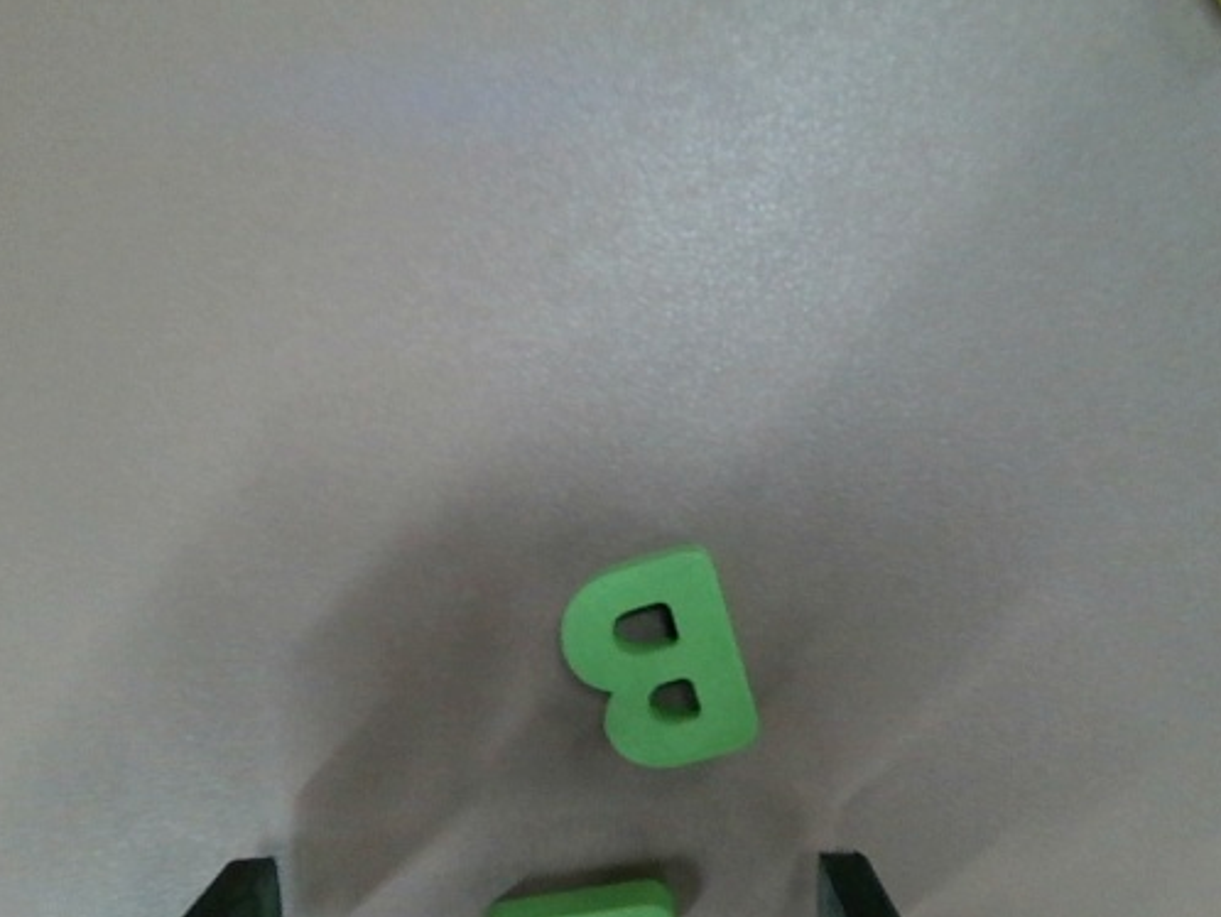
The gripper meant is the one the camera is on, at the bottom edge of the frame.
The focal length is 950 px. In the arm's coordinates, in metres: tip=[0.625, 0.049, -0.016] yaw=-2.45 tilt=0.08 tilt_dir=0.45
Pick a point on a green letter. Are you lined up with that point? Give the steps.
Green letter: pixel (675, 579)
Going straight down, the gripper lands at: (550, 874)
Error right in the image ≈ 0.023 m
Error up in the image ≈ 0.054 m
Image right, in the arm's axes = (cos(yaw), sin(yaw)) = (cos(-2.45), sin(-2.45)) = (-0.770, -0.638)
Image up, in the arm's axes = (-sin(yaw), cos(yaw)) = (0.638, -0.770)
Move = error right × image right + error up × image up = 0.023 × (-0.770, -0.638) + 0.054 × (0.638, -0.770) = (0.017, -0.056) m
Target = tip + move = (0.625, 0.049) + (0.017, -0.056) = (0.642, -0.007) m
Distance to move = √(0.017² + (-0.056)²) = 0.059 m
Lined up (within 0.02 m)? 0.059 ≥ 0.02, so no
